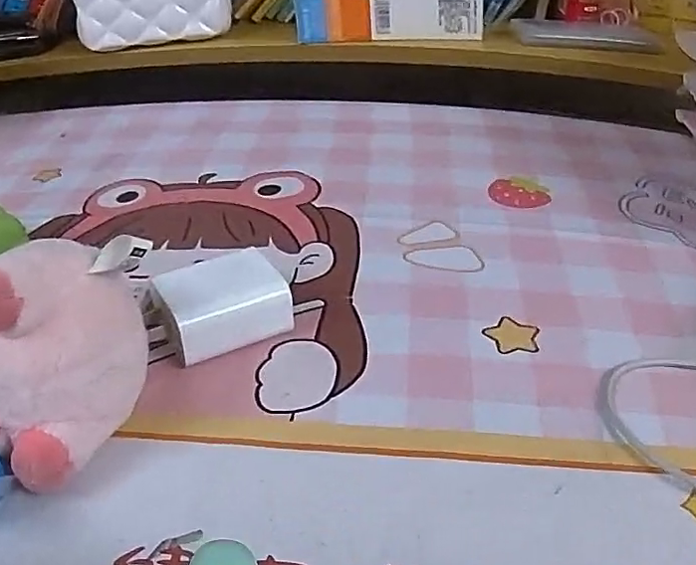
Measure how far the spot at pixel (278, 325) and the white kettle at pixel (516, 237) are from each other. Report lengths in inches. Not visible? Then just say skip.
skip
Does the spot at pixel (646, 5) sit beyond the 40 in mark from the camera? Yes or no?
No.
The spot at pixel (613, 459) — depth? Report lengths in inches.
10.4
